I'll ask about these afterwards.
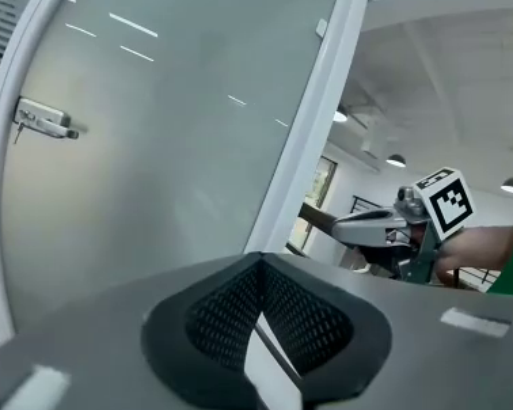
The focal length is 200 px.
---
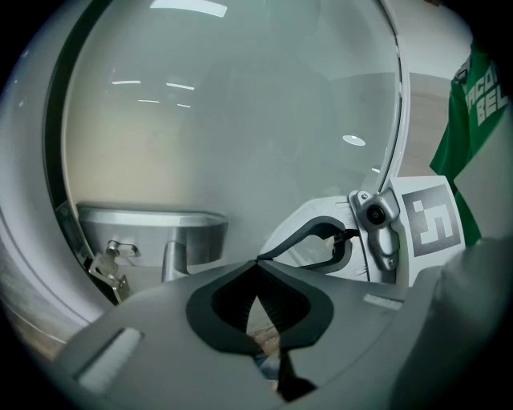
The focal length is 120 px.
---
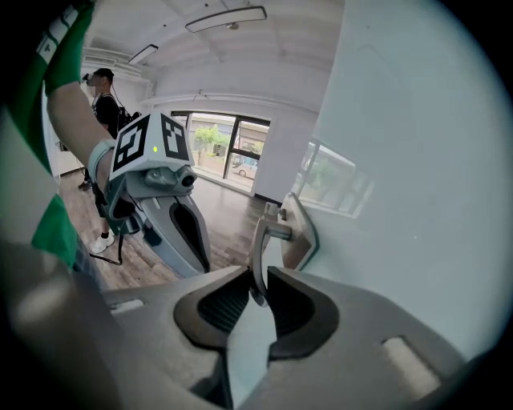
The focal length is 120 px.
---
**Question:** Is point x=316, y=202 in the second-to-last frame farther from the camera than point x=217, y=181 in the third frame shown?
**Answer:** No

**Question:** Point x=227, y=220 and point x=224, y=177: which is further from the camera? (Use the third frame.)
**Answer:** Point x=224, y=177

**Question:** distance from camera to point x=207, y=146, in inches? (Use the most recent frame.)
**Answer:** Around 124.9 in

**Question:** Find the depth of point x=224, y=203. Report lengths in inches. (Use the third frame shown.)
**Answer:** Around 91.6 in

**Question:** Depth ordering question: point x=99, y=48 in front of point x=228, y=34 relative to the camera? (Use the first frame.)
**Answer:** Yes

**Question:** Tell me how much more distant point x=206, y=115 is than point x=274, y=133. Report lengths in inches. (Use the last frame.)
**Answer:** Around 19.9 in

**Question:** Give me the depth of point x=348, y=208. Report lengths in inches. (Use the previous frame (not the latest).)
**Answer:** Around 3.9 in

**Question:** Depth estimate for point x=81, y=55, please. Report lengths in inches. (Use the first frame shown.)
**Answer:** Around 14.1 in

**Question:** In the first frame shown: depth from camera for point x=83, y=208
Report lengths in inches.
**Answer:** Around 20.9 in

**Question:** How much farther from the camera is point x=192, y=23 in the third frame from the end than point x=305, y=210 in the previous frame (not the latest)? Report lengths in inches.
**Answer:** 13.4 in

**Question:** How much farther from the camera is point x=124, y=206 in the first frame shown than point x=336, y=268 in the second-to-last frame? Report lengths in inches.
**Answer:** 20.0 in

